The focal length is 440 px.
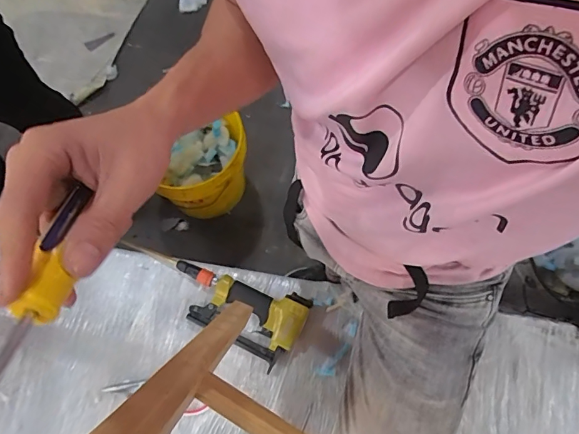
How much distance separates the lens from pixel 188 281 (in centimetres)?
82.0

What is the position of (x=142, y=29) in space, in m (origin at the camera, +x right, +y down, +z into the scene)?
(-0.578, -0.738, 1.722)

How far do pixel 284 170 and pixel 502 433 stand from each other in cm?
106.3

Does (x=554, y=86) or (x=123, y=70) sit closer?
(x=554, y=86)

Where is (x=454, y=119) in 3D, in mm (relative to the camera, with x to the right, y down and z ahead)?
(81, -48, 220)

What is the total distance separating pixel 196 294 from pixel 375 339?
13.73 inches

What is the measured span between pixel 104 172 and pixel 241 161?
3.219 feet

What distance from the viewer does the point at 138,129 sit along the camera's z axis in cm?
26.8

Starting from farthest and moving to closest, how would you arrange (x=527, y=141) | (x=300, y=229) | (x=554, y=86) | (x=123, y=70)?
(x=123, y=70) → (x=300, y=229) → (x=527, y=141) → (x=554, y=86)

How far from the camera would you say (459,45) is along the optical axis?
198mm

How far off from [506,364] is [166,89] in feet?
2.420

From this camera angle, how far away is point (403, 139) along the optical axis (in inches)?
10.39

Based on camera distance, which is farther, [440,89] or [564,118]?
[440,89]

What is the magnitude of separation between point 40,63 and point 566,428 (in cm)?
187.0

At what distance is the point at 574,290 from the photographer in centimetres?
117.7

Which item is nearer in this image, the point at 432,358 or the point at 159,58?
the point at 432,358

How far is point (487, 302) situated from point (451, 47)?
439 millimetres

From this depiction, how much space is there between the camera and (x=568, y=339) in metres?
0.784

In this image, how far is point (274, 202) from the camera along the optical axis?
1534mm

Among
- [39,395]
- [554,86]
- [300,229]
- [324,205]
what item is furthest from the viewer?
[39,395]

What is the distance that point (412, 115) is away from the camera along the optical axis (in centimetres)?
24.9

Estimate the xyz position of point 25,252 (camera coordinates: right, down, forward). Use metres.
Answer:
(-0.127, 0.017, 0.209)

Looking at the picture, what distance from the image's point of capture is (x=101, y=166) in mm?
247
